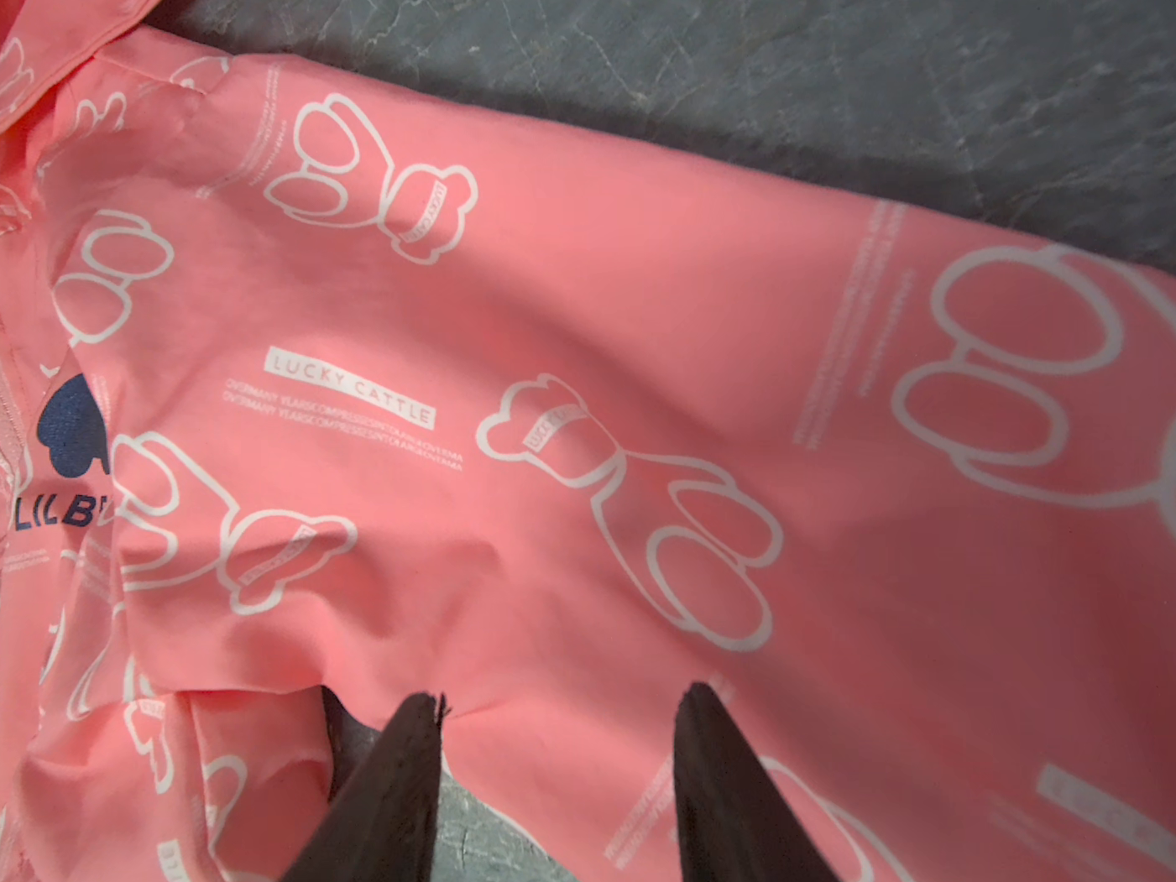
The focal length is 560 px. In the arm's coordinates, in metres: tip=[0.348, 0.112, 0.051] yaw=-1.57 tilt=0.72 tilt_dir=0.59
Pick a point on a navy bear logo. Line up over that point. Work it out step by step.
Navy bear logo: pixel (68, 424)
Spot straight below the gripper: (610, 691)
Error right in the picture: about -0.213 m
Error up in the picture: about 0.061 m
Picture right, in the arm's axes = (cos(yaw), sin(yaw)) = (cos(-1.57), sin(-1.57)) = (0.001, -1.000)
Picture up, in the arm's axes = (-sin(yaw), cos(yaw)) = (1.000, 0.001)
Move = error right * picture right + error up * picture up = -0.213 * (0.001, -1.000) + 0.061 * (1.000, 0.001) = (0.061, 0.213) m
Goal = tip + move = (0.348, 0.112) + (0.061, 0.213) = (0.409, 0.325) m
Length of the move = sqrt(0.061^2 + 0.213^2) = 0.222 m
Lined up already (within 0.02 m)? 0.222 >= 0.02, so no
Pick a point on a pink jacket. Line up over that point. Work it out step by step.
Pink jacket: pixel (409, 393)
Spot straight below the gripper: (610, 691)
Error right in the picture: about -0.047 m
Error up in the picture: about 0.061 m
Picture right, in the arm's axes = (cos(yaw), sin(yaw)) = (cos(-1.57), sin(-1.57)) = (0.001, -1.000)
Picture up, in the arm's axes = (-sin(yaw), cos(yaw)) = (1.000, 0.001)
Move = error right * picture right + error up * picture up = -0.047 * (0.001, -1.000) + 0.061 * (1.000, 0.001) = (0.061, 0.047) m
Goal = tip + move = (0.348, 0.112) + (0.061, 0.047) = (0.409, 0.159) m
Length of the move = sqrt(0.061^2 + 0.047^2) = 0.077 m
Lined up already (within 0.02 m)? 0.077 >= 0.02, so no
